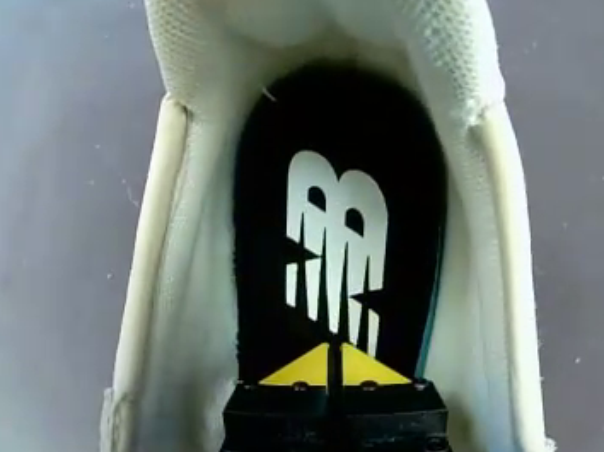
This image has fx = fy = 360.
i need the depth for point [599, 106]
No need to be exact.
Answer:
124 millimetres
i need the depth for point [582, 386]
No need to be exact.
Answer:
114 millimetres
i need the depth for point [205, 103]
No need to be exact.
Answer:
63 millimetres
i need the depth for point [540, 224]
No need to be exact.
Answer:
127 millimetres
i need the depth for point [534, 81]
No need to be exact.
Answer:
132 millimetres
